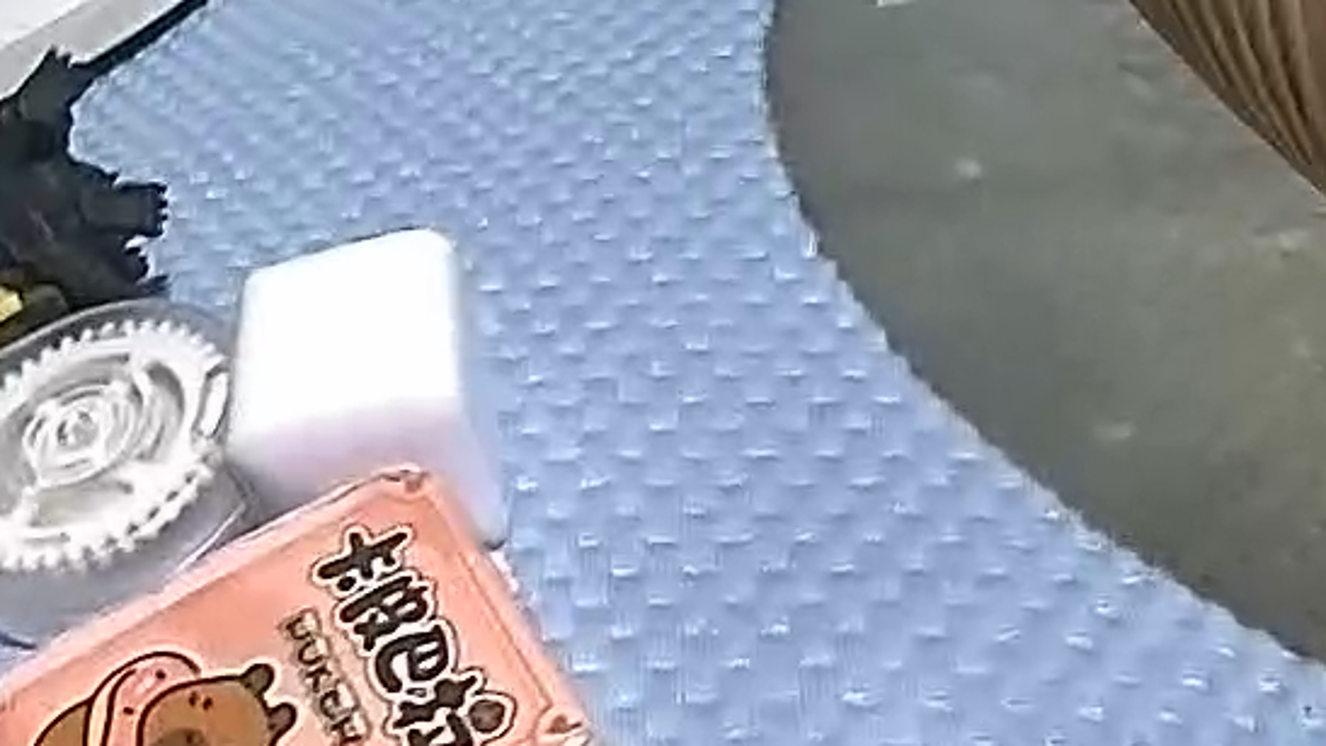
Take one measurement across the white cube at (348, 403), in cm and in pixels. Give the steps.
Actual size ~ 2.6 cm
Edges: (228, 425), (471, 381)
Size in pixels = sqrt((471 - 228)**2 + (425 - 381)**2) = 247 px
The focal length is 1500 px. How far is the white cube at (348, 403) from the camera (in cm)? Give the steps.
Distance from the camera = focal length * actual size / size in pixels = 1500 * 2.6 / 247 = 15.8 cm
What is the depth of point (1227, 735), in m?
0.139
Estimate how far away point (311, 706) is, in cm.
13.2
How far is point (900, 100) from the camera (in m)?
0.209
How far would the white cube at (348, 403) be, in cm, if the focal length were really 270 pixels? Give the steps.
Distance from the camera = focal length * actual size / size in pixels = 270 * 2.6 / 247 = 2.8 cm
